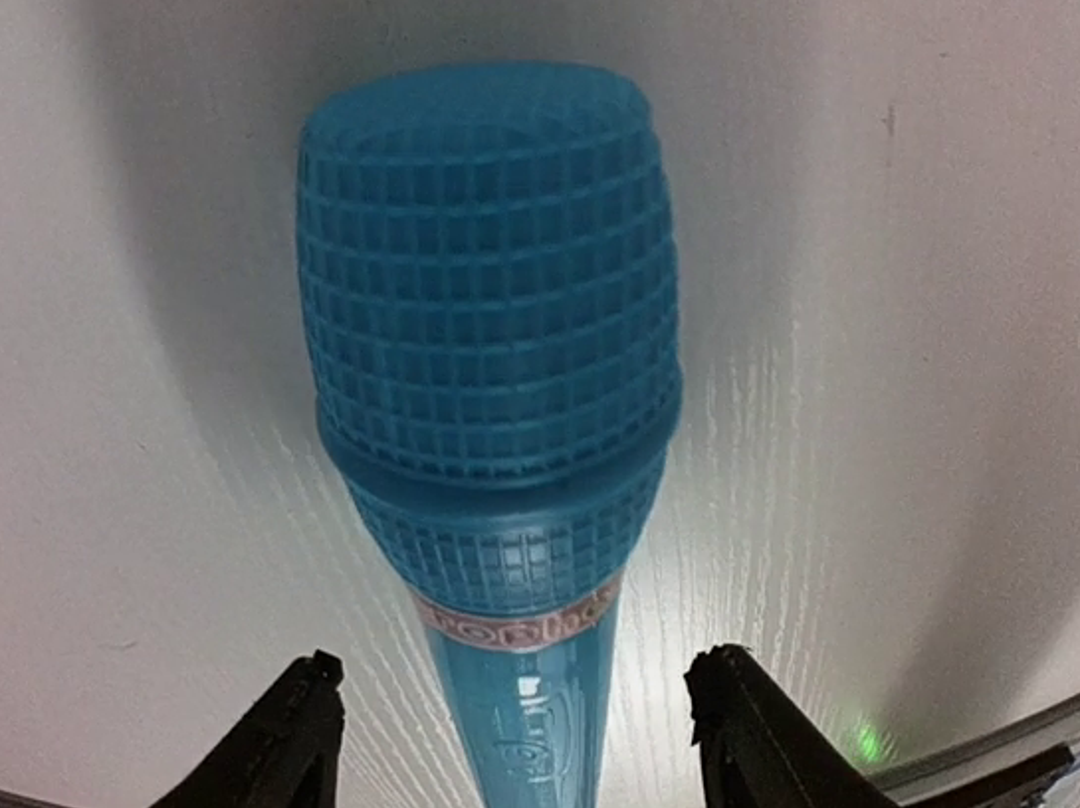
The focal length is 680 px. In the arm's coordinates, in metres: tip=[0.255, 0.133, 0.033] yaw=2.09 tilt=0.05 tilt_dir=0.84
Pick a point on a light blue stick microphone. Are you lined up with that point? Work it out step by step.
Light blue stick microphone: pixel (488, 254)
Where the gripper would land: (516, 683)
Gap right in the image ≈ -0.001 m
Gap up in the image ≈ 0.069 m
Image right, in the arm's axes = (cos(yaw), sin(yaw)) = (cos(2.09), sin(2.09)) = (-0.496, 0.868)
Image up, in the arm's axes = (-sin(yaw), cos(yaw)) = (-0.868, -0.496)
Move = gap right * image right + gap up * image up = -0.001 * (-0.496, 0.868) + 0.069 * (-0.868, -0.496) = (-0.059, -0.035) m
Target = tip + move = (0.255, 0.133) + (-0.059, -0.035) = (0.196, 0.098) m
Length of the move = sqrt((-0.059)^2 + (-0.035)^2) = 0.069 m
Lined up (within 0.02 m)? 0.069 >= 0.02, so no
